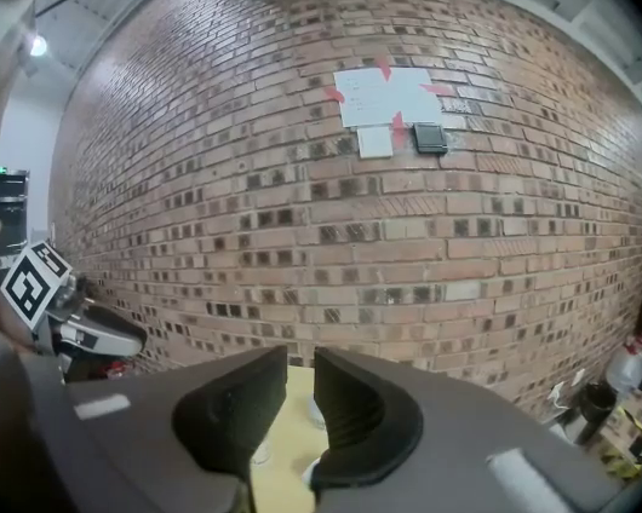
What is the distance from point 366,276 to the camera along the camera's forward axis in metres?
0.503

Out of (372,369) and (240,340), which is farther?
(240,340)

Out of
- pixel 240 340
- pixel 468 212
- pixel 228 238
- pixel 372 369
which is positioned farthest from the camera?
pixel 240 340

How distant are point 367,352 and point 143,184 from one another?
3.814ft

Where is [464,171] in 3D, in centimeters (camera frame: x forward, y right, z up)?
(42.4, 40.6, 23.6)

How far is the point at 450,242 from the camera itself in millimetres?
456

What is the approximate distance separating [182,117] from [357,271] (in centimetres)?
91.5

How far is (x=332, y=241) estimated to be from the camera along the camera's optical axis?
19.89 inches

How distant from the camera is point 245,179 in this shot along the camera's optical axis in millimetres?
520

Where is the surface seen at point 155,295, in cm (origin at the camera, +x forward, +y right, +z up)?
(65.5, -77.1, -18.8)

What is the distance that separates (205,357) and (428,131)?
1.137 metres

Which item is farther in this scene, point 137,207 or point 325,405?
point 137,207

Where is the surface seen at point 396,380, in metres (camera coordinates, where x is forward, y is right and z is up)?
(0.065, 0.032, -0.050)

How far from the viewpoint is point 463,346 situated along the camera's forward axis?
48.0cm

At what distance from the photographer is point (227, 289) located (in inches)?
22.75

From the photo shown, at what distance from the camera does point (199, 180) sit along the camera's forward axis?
1.789 feet

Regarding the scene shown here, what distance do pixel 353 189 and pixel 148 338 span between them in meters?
1.244

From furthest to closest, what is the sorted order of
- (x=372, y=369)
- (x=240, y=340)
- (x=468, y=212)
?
1. (x=240, y=340)
2. (x=468, y=212)
3. (x=372, y=369)

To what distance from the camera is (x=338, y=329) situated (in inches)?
21.00

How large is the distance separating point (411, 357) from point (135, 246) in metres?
1.268

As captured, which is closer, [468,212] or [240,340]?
[468,212]

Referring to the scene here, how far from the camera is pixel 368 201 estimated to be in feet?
1.566

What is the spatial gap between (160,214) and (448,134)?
106.7cm
